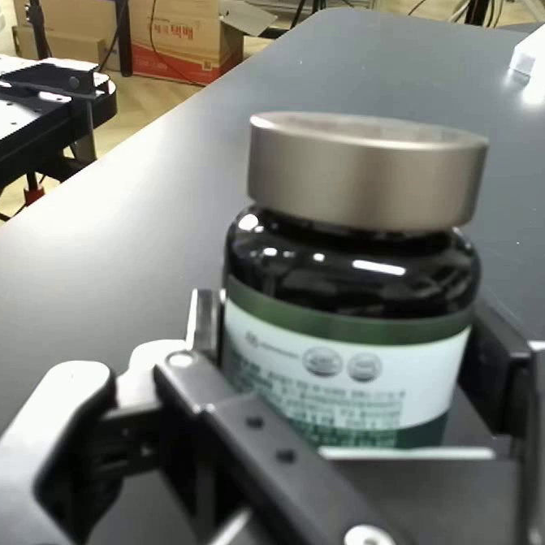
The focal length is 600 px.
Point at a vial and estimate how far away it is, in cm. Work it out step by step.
Pixel: (352, 263)
Endpoints: (225, 274), (478, 288)
Apparent size = sqrt((478 - 225)**2 + (288 - 274)**2) = 253 px
True size ~ 5.6 cm
Distance from the camera = focal length * true size / apparent size = 600 * 5.6 / 253 = 13.3 cm
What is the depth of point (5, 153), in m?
0.468
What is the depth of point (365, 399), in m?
0.128
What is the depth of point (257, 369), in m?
0.134
